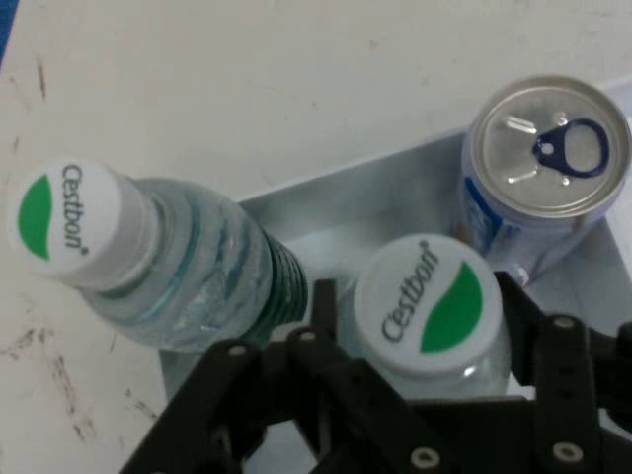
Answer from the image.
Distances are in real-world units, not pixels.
- measured distance the spot at pixel (548, 128) to the spot at pixel (253, 446): 13.3 cm
- measured distance the spot at pixel (513, 164) to the spot at pixel (596, 202): 2.7 cm
- measured distance the spot at pixel (196, 129) to the spot at pixel (300, 340): 25.6 cm
- relative depth the spot at pixel (513, 164) wrt the spot at pixel (253, 446): 5.4 cm
- the spot at pixel (596, 202) z distance from camera: 18.5 cm
- the spot at pixel (300, 340) camera distance: 14.2 cm
- extra camera distance the spot at pixel (196, 129) compared to the spot at pixel (548, 128): 17.8 cm
